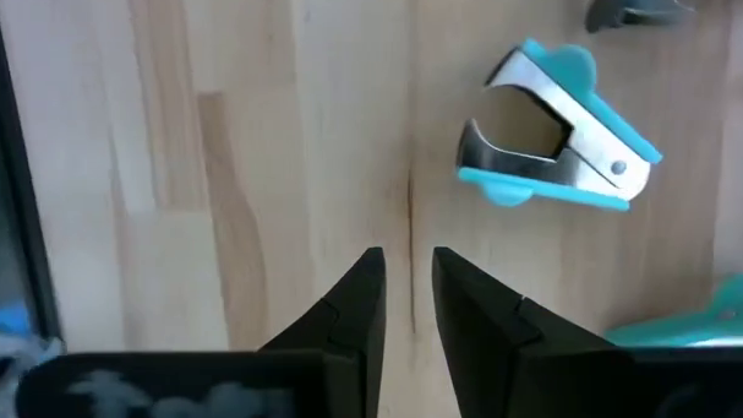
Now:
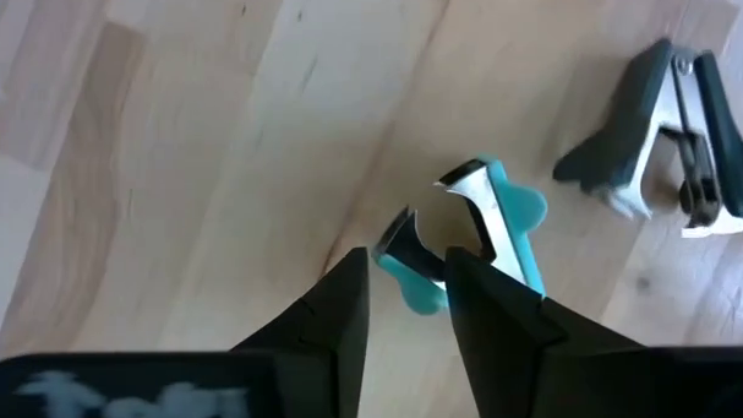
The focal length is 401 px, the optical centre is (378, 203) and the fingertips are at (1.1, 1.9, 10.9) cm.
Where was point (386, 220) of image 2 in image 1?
[453, 142]
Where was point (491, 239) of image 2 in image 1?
[560, 113]
